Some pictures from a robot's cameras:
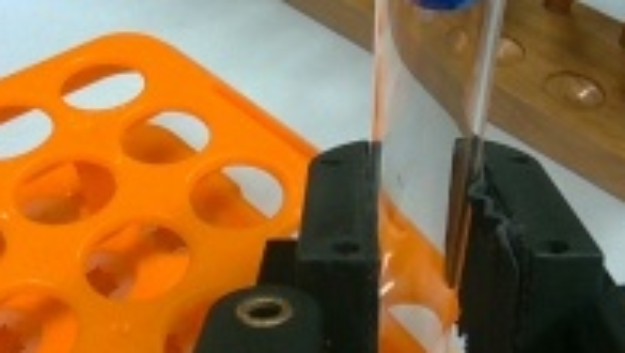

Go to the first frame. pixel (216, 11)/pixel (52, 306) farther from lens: Pixel (216, 11)
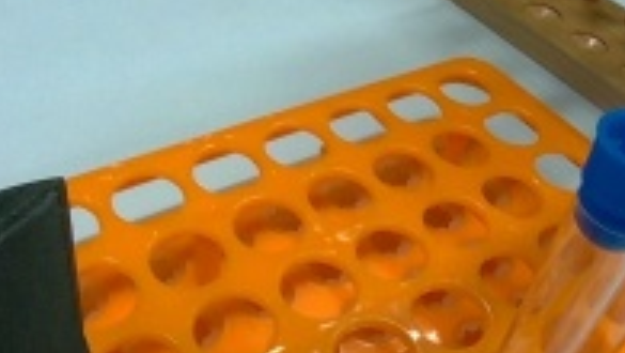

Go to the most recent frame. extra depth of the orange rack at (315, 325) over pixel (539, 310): 2.8 cm
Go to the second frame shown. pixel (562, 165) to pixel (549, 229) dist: 6.0 cm
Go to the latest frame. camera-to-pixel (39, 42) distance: 30.6 cm
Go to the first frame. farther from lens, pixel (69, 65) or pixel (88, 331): Pixel (69, 65)
